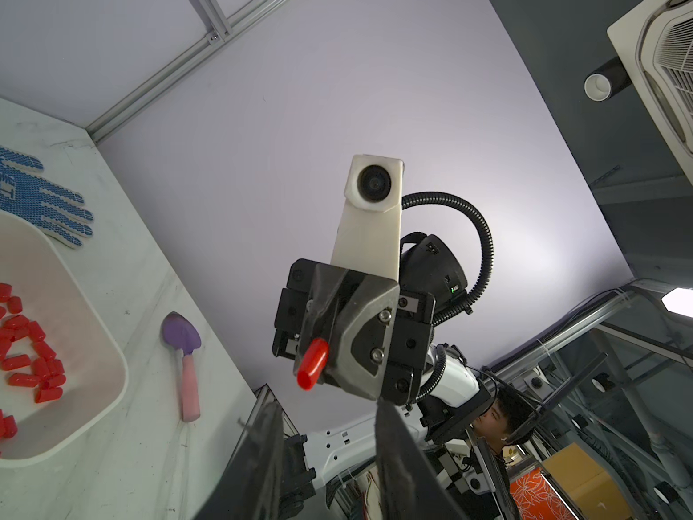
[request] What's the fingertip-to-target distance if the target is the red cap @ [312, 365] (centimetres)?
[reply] 2.2 centimetres
